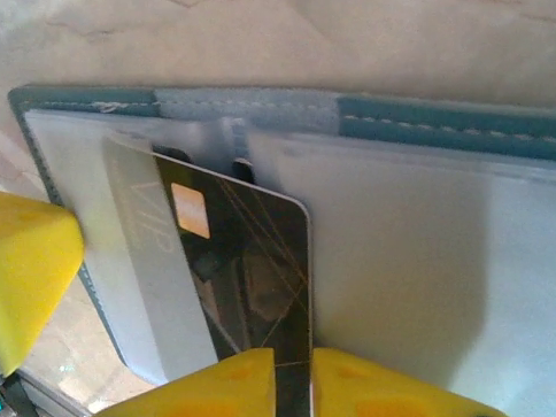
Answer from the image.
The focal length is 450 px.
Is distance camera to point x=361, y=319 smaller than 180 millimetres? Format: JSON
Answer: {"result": true}
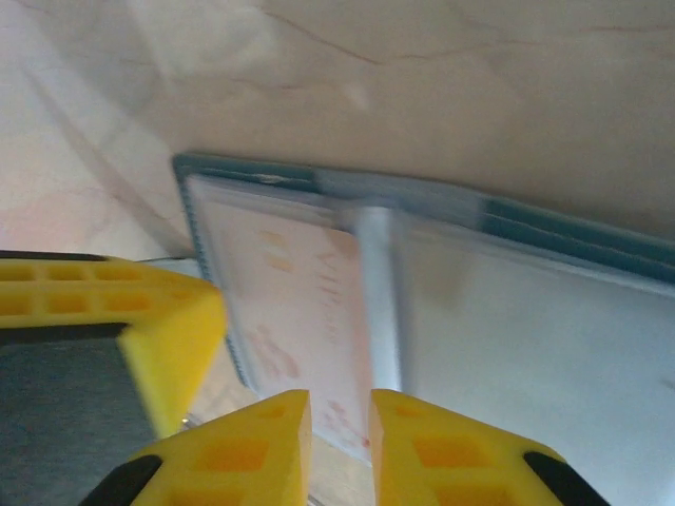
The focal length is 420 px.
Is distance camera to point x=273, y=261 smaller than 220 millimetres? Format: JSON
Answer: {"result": true}
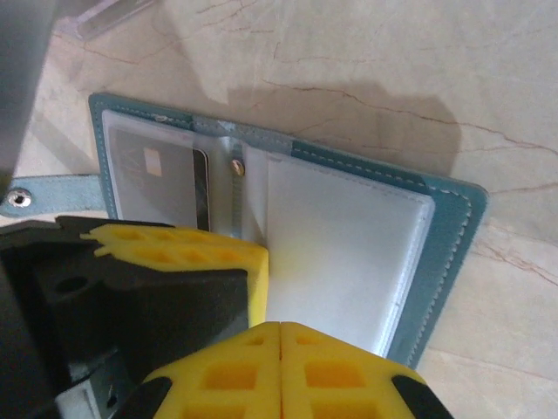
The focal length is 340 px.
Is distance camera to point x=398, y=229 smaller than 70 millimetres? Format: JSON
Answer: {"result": false}
